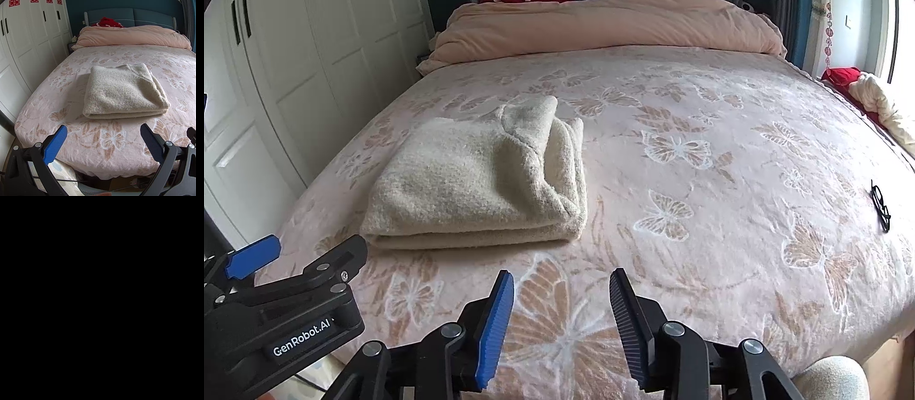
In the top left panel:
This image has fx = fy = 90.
the depth at the pink butterfly bedspread at x=112, y=140? Reply in plain English. It's 21.2 centimeters away.
Say the depth of the spot at pixel x=98, y=78. Reply in plain English. The spot at pixel x=98, y=78 sits about 28.9 centimeters away.
How far from the camera would you say the rolled pink duvet at x=133, y=36 is? Reply in plain English. Close to 79.6 centimeters.
Identify whichever of the spot at pixel x=68, y=54 and the cream knitted garment at x=124, y=93 lies farther from the camera. Reply in plain English. The spot at pixel x=68, y=54 is further away.
Estimate how far from the lens the spot at pixel x=125, y=169 is. Reply in plain English. About 16.3 centimeters.
